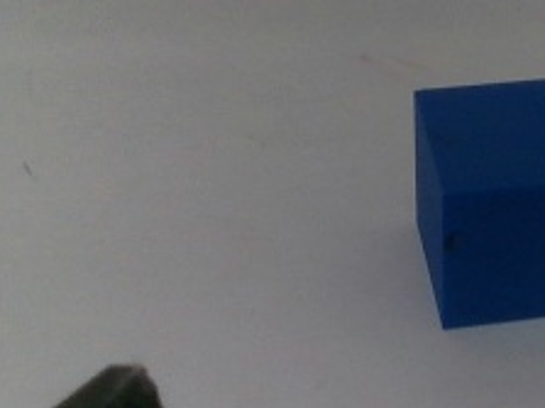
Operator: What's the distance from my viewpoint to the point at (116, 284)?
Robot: 34.1 cm, roughly.
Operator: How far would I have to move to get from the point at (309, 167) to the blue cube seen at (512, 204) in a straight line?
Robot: Estimated: 11.0 cm.
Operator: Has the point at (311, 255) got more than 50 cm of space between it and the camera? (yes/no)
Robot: no
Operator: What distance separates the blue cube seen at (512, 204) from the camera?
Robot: 28.3 cm or so.
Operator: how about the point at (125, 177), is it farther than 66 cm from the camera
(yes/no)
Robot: no
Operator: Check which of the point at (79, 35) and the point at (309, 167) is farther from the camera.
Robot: The point at (79, 35) sits farther back.
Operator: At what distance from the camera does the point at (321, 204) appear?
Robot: That's 36.3 cm.
